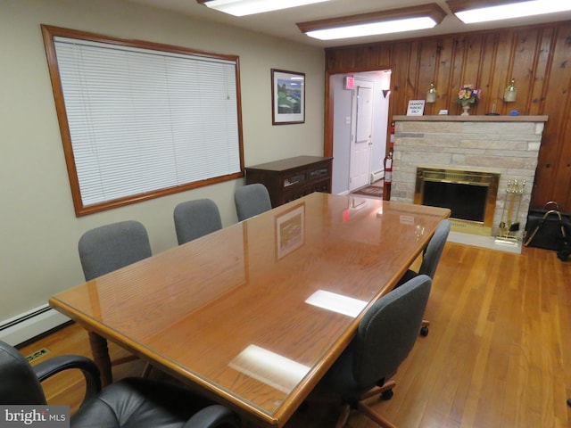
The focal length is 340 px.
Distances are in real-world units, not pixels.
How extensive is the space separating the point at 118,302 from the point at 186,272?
13.0 inches

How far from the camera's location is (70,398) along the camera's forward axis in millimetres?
1857

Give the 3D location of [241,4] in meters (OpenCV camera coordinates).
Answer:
(-0.31, -1.48, 2.42)

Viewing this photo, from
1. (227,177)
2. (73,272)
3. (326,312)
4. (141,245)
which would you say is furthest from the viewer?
(227,177)

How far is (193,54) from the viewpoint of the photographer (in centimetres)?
320

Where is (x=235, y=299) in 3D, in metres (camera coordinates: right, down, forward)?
(-0.20, 0.34, 1.38)

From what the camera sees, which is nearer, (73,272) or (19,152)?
(19,152)

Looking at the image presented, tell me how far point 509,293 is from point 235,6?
3.14 metres

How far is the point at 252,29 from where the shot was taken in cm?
378

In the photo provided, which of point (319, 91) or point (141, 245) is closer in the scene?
point (141, 245)

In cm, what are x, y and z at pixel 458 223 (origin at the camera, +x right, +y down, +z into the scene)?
(217, 12, 429)

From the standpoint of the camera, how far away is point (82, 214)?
2562 millimetres

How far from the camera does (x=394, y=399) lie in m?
1.82

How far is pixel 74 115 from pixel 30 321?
1461 mm

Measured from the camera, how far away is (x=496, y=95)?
4.10 meters

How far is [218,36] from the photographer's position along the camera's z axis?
3445mm

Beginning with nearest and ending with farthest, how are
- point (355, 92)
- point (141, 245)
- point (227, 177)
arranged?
1. point (141, 245)
2. point (227, 177)
3. point (355, 92)

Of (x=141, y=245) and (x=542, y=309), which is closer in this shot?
(x=141, y=245)

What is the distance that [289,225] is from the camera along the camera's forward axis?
89.8 inches

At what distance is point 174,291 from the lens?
4.75ft

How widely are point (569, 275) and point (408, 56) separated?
10.4ft

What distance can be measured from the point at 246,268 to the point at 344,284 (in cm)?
48

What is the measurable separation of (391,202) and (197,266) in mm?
1762
